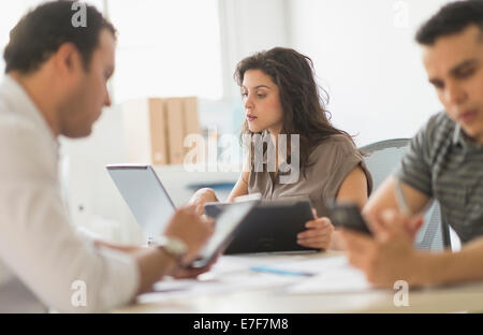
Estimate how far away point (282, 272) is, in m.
2.41
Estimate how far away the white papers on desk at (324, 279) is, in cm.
217.6
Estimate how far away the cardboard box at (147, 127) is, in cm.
441.9
